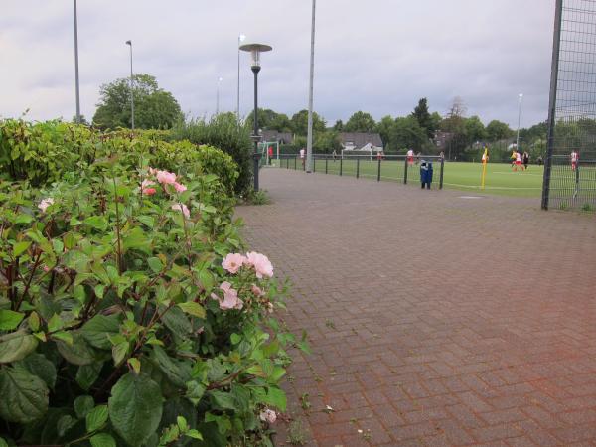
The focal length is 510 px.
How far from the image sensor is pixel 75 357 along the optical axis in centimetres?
125

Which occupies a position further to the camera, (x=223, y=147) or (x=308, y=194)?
(x=308, y=194)

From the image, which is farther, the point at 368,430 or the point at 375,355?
the point at 375,355

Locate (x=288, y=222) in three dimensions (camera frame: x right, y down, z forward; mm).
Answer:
(-199, -31, 10695)

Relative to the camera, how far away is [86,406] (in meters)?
1.32

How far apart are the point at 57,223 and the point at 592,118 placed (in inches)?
504

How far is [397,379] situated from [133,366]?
98.5 inches

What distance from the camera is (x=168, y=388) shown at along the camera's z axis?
4.65 ft

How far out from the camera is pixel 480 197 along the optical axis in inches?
639

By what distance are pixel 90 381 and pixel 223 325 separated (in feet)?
2.83

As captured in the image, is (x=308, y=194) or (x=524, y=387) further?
(x=308, y=194)

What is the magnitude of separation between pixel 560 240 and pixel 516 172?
3263 cm

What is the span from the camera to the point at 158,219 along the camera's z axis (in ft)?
7.14

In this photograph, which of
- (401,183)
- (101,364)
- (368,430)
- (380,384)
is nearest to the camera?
(101,364)

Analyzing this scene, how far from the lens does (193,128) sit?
1386 cm

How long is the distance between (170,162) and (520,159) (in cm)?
5167

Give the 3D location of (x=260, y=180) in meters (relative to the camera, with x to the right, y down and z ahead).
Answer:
(-1.87, -2.17, 25.45)

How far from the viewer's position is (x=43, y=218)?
7.18 feet

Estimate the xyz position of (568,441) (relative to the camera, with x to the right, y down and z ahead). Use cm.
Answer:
(143, 115, 269)

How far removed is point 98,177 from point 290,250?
446 cm

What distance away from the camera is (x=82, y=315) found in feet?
4.73

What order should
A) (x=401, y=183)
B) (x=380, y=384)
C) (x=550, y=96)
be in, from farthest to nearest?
(x=401, y=183)
(x=550, y=96)
(x=380, y=384)

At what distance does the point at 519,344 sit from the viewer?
3.98m
